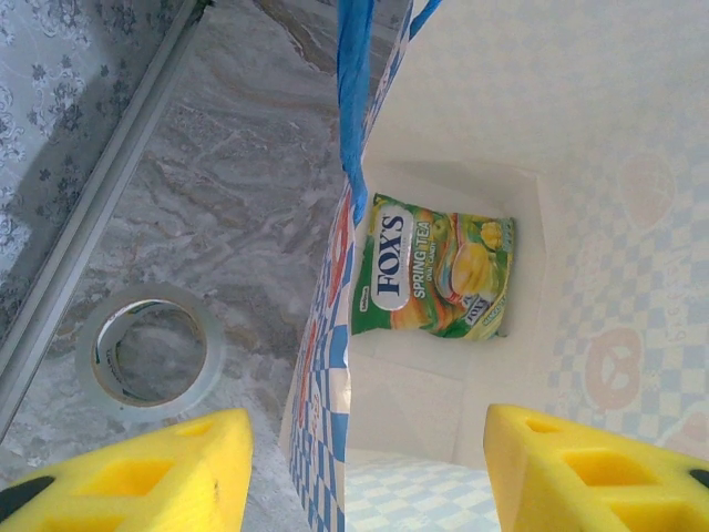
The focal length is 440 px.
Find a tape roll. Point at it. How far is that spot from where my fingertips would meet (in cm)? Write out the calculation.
Where the fingertips would meet: at (366, 430), depth ~ 9.3 cm
Tape roll: at (102, 379), depth ~ 31.6 cm
Forward = object depth - fingertip depth = 31.6 - 9.3 = 22.3 cm
Right of the fingertips ~ -19.0 cm
Down from the fingertips ~ 4.8 cm
Distance = sqrt(forward**2 + right**2 + down**2) = sqrt(22.3**2 + (-19.0)**2 + 4.8**2) = 29.7 cm
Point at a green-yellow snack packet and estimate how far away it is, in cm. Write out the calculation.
Pixel: (434, 274)
Edges: (362, 263), (506, 289)
Apparent span = sqrt((506 - 362)**2 + (289 - 263)**2) = 146 px
Physical span ~ 13.1 cm
Distance = focal length * physical span / apparent span = 440 * 13.1 / 146 = 39.5 cm
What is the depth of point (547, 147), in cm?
33.8
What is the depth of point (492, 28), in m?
0.25
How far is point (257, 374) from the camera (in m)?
0.38
